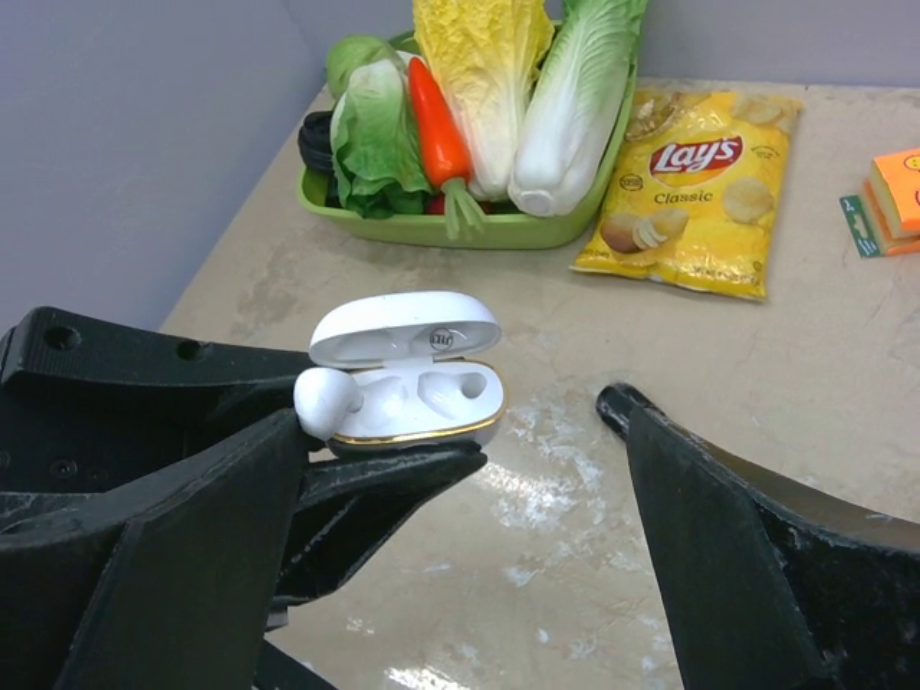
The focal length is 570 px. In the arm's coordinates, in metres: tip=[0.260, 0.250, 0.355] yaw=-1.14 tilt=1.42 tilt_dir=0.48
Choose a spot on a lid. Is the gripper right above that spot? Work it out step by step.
Lid: at (371, 331)
Where the gripper would land: (472, 429)
Gap right in the image ≈ -0.019 m
Gap up in the image ≈ 0.020 m
Image right, in the arm's axes = (cos(yaw), sin(yaw)) = (cos(-1.14), sin(-1.14)) = (0.418, -0.909)
Image up, in the arm's axes = (-sin(yaw), cos(yaw)) = (0.909, 0.418)
Move = gap right * image right + gap up * image up = -0.019 * (0.418, -0.909) + 0.020 * (0.909, 0.418) = (0.010, 0.026) m
New position = tip + move = (0.260, 0.250) + (0.010, 0.026) = (0.270, 0.276) m
Length of the move = sqrt(0.010^2 + 0.026^2) = 0.028 m
Lined up (within 0.02 m)? 0.028 >= 0.02, so no
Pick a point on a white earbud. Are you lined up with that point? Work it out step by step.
White earbud: at (327, 394)
Where the gripper would land: (472, 429)
Gap right in the image ≈ -0.031 m
Gap up in the image ≈ 0.004 m
Image right, in the arm's axes = (cos(yaw), sin(yaw)) = (cos(-1.14), sin(-1.14)) = (0.418, -0.909)
Image up, in the arm's axes = (-sin(yaw), cos(yaw)) = (0.909, 0.418)
Move = gap right * image right + gap up * image up = -0.031 * (0.418, -0.909) + 0.004 * (0.909, 0.418) = (-0.009, 0.030) m
New position = tip + move = (0.260, 0.250) + (-0.009, 0.030) = (0.251, 0.280) m
Length of the move = sqrt((-0.009)^2 + 0.030^2) = 0.031 m
Lined up (within 0.02 m)? 0.031 >= 0.02, so no
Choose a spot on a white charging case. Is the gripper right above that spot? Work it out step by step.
White charging case: at (400, 344)
Where the gripper would land: (472, 429)
Gap right in the image ≈ -0.015 m
Gap up in the image ≈ 0.021 m
Image right, in the arm's axes = (cos(yaw), sin(yaw)) = (cos(-1.14), sin(-1.14)) = (0.418, -0.909)
Image up, in the arm's axes = (-sin(yaw), cos(yaw)) = (0.909, 0.418)
Move = gap right * image right + gap up * image up = -0.015 * (0.418, -0.909) + 0.021 * (0.909, 0.418) = (0.013, 0.022) m
New position = tip + move = (0.260, 0.250) + (0.013, 0.022) = (0.273, 0.272) m
Length of the move = sqrt(0.013^2 + 0.022^2) = 0.026 m
Lined up (within 0.02 m)? 0.026 >= 0.02, so no
